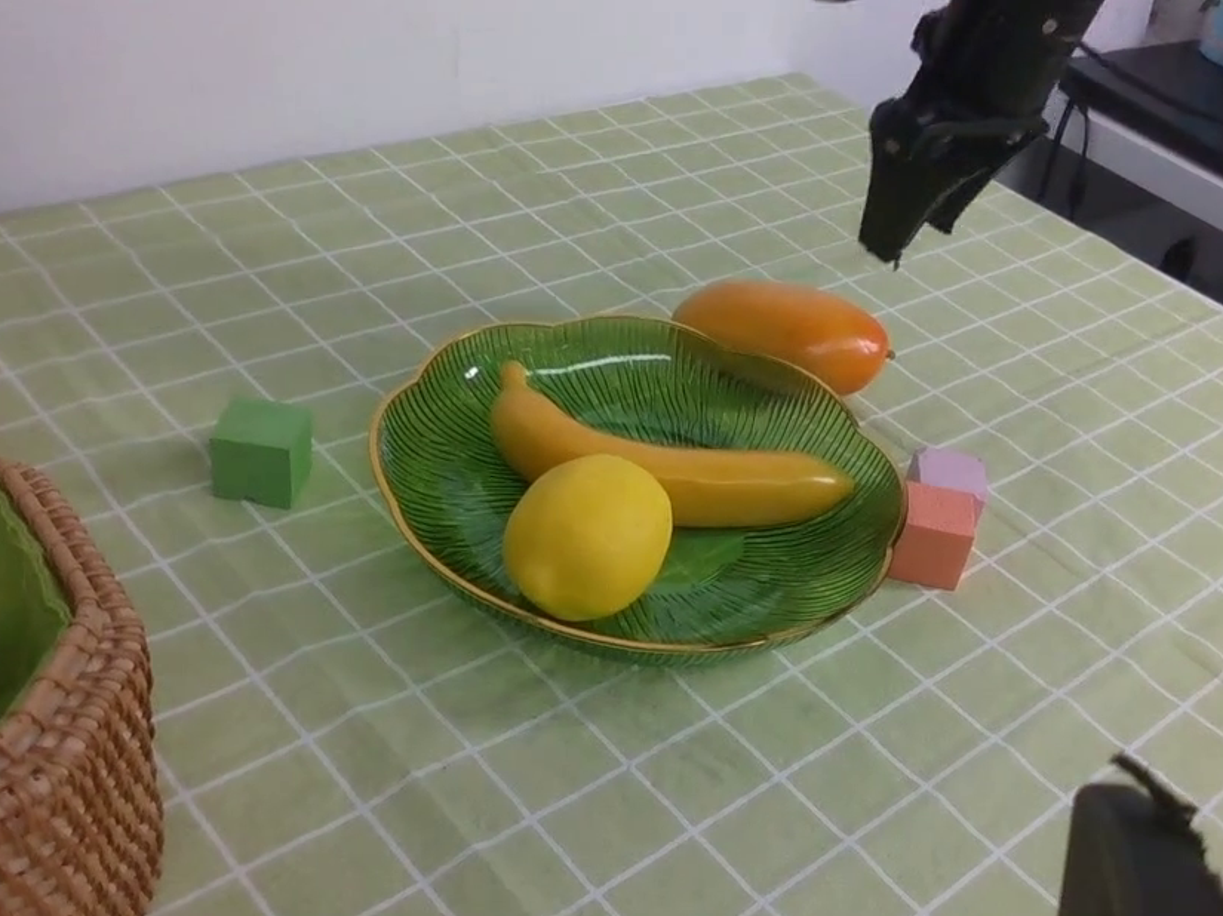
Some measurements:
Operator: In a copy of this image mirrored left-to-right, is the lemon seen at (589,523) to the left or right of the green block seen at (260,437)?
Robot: left
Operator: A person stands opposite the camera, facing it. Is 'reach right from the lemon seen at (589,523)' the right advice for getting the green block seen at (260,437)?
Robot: yes
